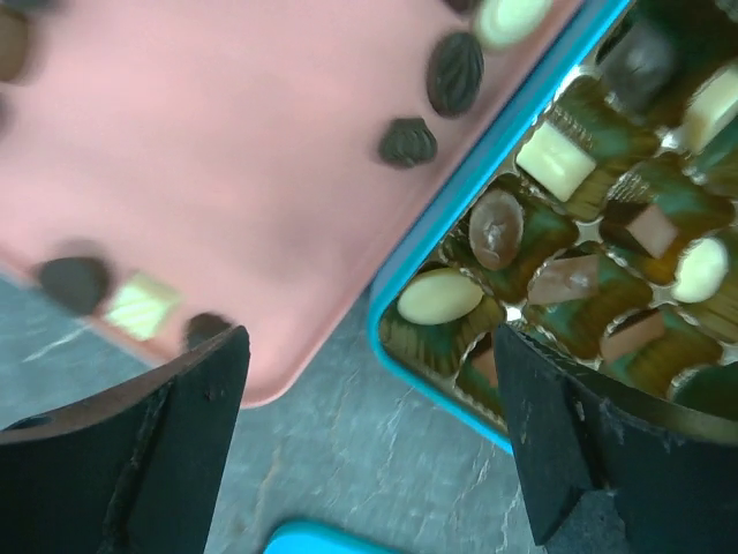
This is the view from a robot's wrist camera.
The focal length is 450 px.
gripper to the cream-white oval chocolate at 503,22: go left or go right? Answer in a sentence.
Horizontally, the cream-white oval chocolate at 503,22 is offset from the gripper to the right.
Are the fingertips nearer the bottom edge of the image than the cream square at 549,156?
Yes.
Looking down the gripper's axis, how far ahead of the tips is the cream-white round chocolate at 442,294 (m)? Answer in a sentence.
For the fingertips to be even with the cream-white round chocolate at 442,294, the arm must advance 0.047m.
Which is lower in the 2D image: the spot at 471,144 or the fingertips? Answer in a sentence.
The fingertips are lower in the 2D image.
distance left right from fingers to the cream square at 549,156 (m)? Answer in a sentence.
Compared with the fingertips, the cream square at 549,156 sits off to the side by 0.076m right.
